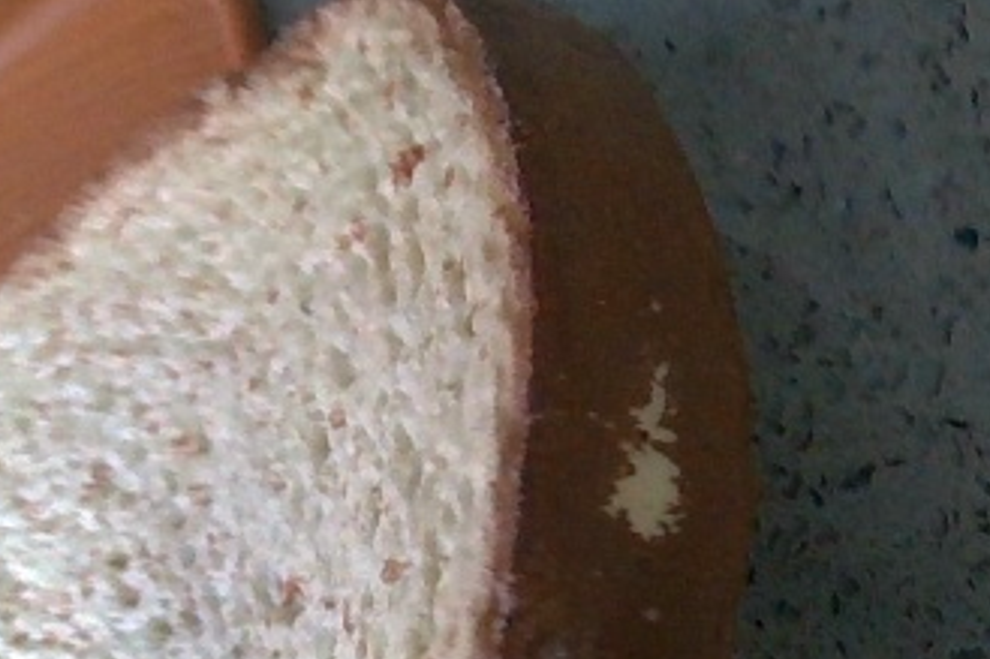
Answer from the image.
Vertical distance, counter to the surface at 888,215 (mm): 0
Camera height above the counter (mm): 135
